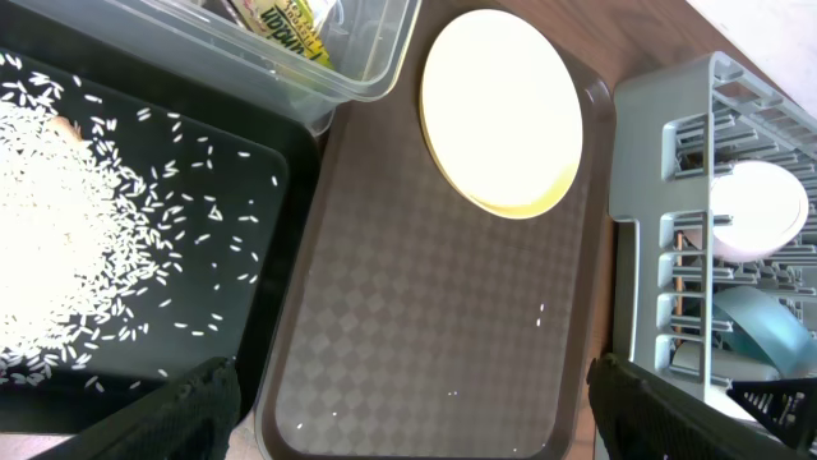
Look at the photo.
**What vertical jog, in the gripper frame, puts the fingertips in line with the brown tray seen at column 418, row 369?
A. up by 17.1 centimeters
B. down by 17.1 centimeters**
B

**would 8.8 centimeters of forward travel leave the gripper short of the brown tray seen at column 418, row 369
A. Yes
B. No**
A

